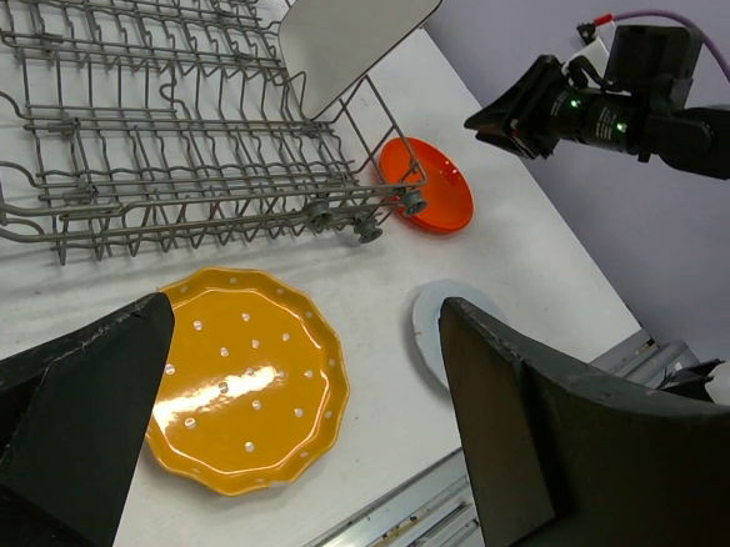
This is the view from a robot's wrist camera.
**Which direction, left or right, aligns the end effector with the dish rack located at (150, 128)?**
left

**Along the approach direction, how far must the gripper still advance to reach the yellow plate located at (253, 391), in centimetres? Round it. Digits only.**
9

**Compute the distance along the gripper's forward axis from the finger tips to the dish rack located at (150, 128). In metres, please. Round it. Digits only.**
0.35

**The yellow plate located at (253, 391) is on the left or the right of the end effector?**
left

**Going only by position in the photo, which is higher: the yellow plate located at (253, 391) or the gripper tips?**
the gripper tips

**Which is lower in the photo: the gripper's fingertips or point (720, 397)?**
point (720, 397)

